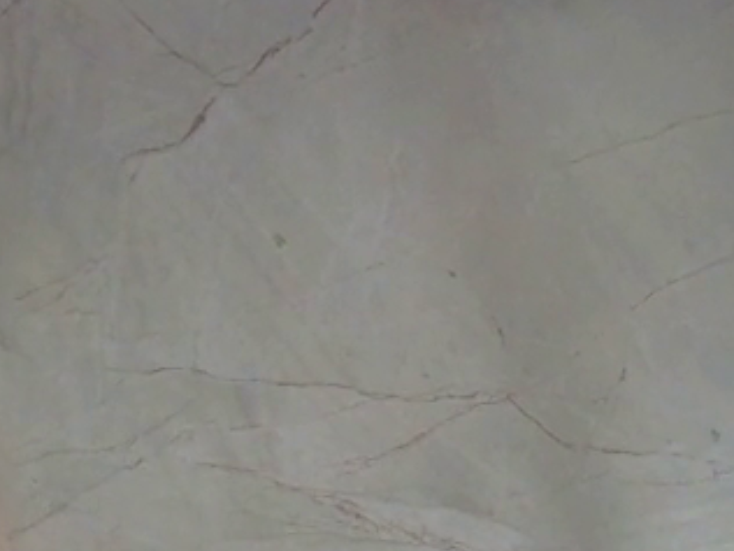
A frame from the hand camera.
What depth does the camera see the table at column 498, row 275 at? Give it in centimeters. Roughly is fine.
18 centimeters.
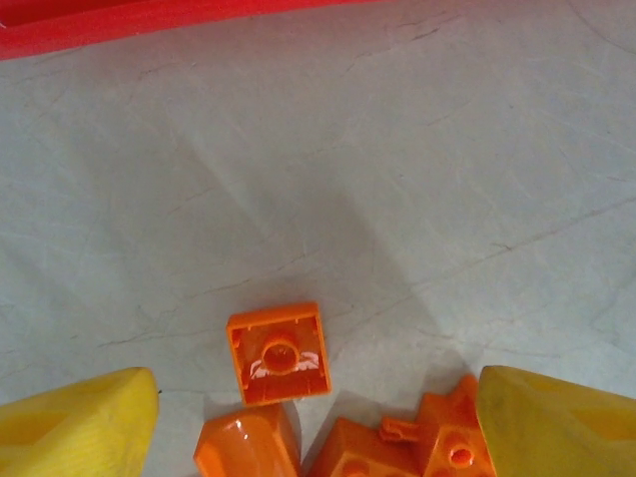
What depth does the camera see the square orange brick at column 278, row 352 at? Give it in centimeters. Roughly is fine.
14 centimeters.
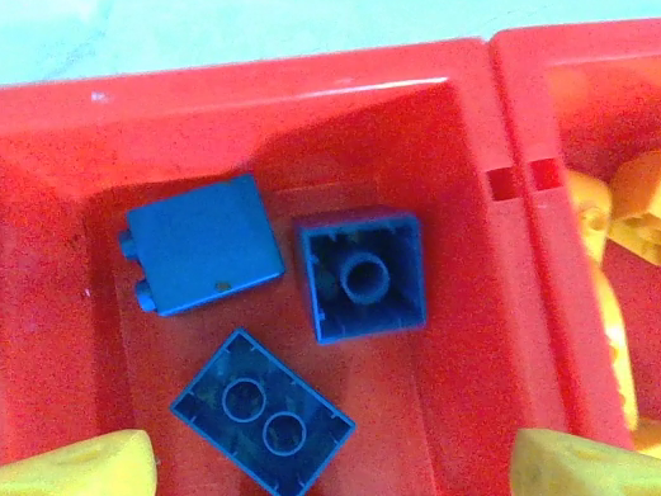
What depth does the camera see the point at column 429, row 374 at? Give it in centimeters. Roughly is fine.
16 centimeters.
